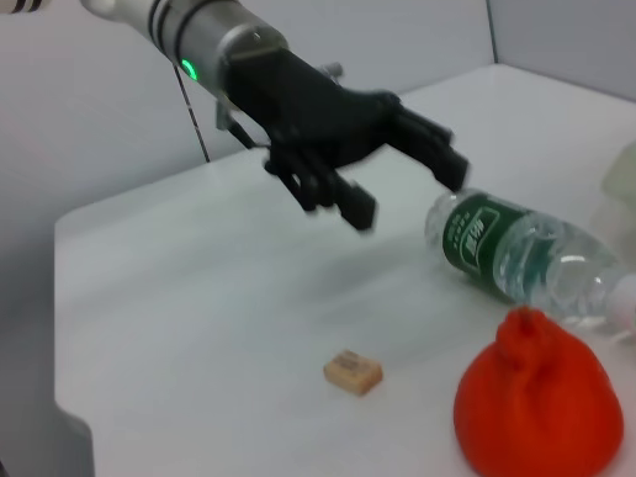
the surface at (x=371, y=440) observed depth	432 mm
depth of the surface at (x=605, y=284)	436 mm
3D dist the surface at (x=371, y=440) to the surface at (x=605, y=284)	163 mm
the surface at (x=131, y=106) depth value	885 mm
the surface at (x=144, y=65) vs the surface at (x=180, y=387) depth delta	349 mm
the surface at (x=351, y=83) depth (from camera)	956 mm
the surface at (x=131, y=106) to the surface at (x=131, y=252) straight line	223 mm
